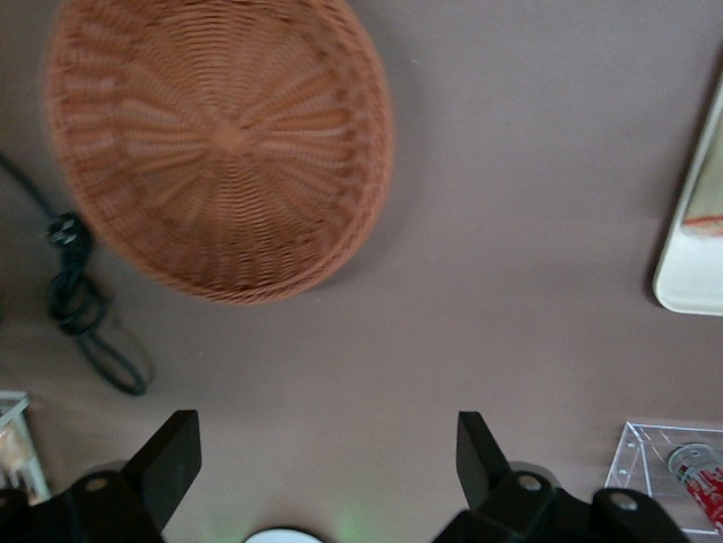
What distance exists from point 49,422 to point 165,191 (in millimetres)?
378

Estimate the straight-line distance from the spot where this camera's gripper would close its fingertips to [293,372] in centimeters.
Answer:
36.0

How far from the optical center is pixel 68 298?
1.586 feet

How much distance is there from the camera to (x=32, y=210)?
45.7cm

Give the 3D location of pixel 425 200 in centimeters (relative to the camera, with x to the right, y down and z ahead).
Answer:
(5.8, -7.3, 42.0)

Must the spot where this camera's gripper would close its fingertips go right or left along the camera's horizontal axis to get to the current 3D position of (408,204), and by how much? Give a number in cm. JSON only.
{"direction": "right", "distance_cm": 5.4}

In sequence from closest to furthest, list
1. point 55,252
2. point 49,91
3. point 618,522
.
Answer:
1. point 618,522
2. point 49,91
3. point 55,252

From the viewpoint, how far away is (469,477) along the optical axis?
0.13m

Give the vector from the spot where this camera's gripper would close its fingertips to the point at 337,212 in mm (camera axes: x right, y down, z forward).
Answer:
(-13, -113, 245)

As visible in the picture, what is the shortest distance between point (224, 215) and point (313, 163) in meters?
0.10

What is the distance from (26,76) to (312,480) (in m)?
0.54

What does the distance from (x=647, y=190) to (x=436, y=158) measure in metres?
0.20

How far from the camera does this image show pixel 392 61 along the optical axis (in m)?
0.38

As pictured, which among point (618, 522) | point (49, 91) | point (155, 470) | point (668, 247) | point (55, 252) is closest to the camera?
point (618, 522)

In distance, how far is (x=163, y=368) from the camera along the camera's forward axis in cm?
52.4

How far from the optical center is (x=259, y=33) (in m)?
0.37

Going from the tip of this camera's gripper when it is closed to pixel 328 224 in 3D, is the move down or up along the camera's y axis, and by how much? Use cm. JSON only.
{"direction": "up", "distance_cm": 10.2}

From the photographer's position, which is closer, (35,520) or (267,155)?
(35,520)

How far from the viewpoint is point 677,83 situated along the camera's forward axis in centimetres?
36.6

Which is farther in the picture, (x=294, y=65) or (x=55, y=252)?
(x=55, y=252)

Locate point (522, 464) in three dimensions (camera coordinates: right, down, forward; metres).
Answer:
(0.194, 0.229, 0.536)

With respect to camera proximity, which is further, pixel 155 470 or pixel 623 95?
pixel 623 95

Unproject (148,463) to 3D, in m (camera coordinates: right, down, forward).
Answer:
(-0.057, 0.049, 0.115)

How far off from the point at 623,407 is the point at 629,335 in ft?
0.31

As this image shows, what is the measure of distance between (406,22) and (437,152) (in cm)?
11.0

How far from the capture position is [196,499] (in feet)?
1.99

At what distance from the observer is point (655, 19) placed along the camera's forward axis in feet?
1.15
